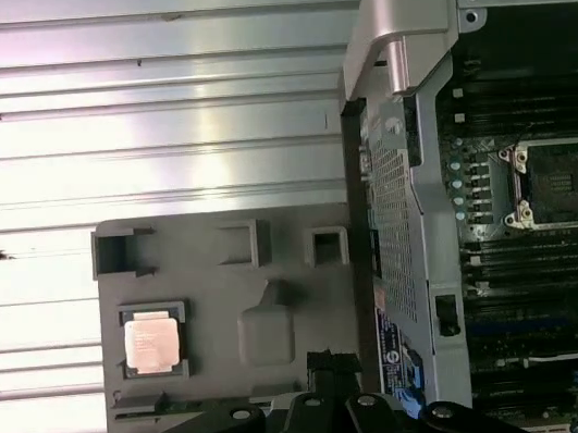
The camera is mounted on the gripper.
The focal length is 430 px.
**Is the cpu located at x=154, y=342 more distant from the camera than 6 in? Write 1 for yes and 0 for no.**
1

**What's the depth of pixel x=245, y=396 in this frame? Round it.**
approx. 14 in

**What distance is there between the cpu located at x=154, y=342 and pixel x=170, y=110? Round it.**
approx. 8 in

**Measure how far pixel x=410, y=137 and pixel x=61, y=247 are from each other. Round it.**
approx. 12 in

